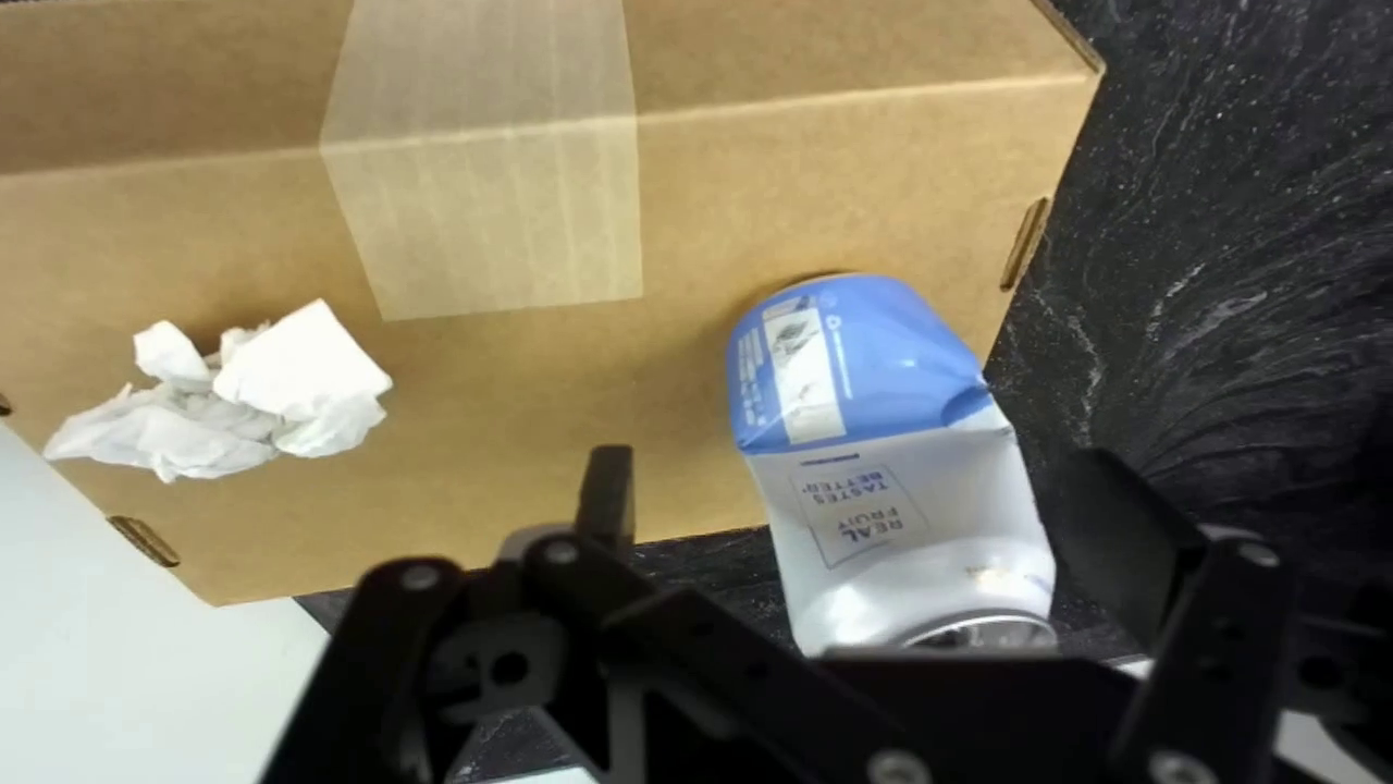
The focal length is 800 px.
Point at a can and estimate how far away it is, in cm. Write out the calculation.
Position in the image: (877, 444)
Edges: (766, 510), (1015, 437)
Size in pixels = √((1015 - 766)² + (510 - 437)²) = 259 px
Real size ≈ 7.1 cm
Depth = focal length × real size / size in pixels = 800 × 7.1 / 259 = 21.9 cm
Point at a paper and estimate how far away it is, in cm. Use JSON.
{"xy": [268, 399], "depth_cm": 20.6}
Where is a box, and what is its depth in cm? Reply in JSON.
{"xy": [539, 175], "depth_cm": 20.1}
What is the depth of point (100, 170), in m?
0.183
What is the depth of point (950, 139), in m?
0.215
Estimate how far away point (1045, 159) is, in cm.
22.6
